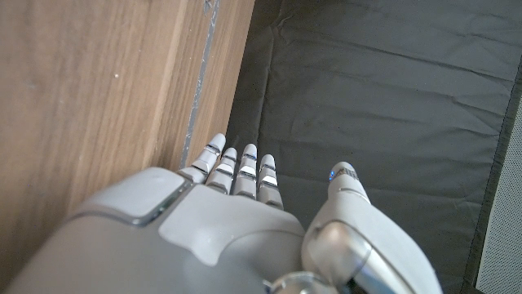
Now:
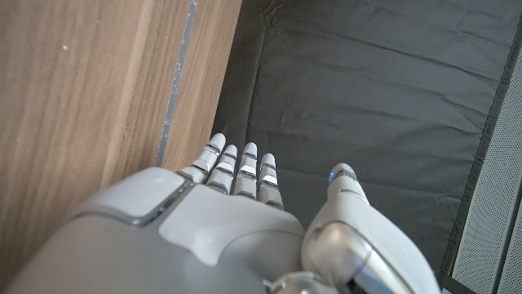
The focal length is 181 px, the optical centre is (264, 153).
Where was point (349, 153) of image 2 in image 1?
[361, 160]
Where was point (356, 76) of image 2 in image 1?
[364, 82]
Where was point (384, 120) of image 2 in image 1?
[395, 125]
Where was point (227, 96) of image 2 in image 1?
[239, 107]
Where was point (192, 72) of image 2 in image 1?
[210, 87]
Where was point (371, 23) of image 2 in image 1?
[377, 31]
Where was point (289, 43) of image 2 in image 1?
[298, 54]
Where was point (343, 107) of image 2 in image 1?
[353, 113]
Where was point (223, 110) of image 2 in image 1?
[234, 121]
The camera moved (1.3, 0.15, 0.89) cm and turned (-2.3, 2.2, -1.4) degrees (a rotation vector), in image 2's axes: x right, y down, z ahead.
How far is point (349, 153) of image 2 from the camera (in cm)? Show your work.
Same point in image 1: (361, 160)
Lens distortion: small
With the camera's turn undone = (361, 160) rotated by (2.3, -2.2, 1.4) degrees = (352, 155)
Disparity in x = 352 - 349 = 3 px, too small to triangulate
Depth ≈ 54.5 cm
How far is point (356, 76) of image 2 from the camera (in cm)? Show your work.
Same point in image 1: (364, 82)
Lens distortion: small, but non-square pixels can throw off triangulation
Depth ≈ 53.1 cm
